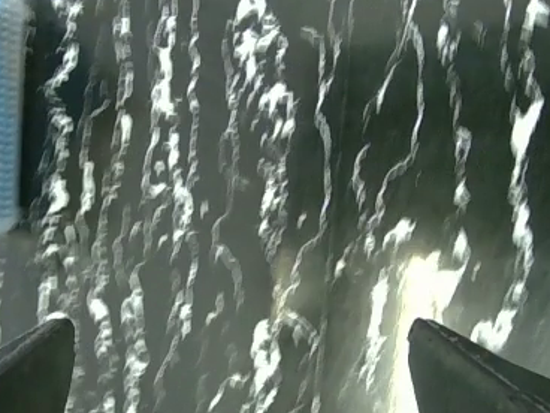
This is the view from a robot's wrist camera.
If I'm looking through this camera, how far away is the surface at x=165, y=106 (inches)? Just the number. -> 21.7
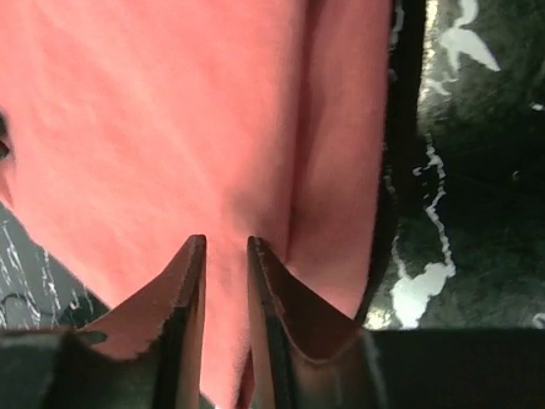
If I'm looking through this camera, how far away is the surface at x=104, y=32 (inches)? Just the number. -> 6.4
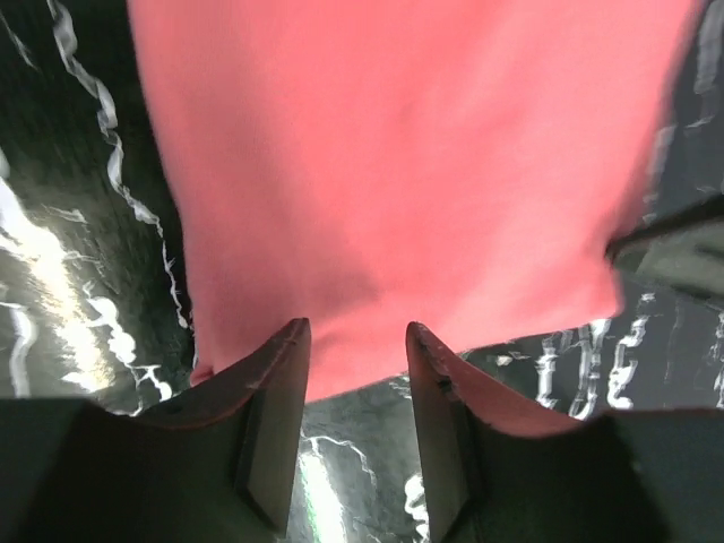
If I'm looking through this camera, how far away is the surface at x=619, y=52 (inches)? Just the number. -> 7.4
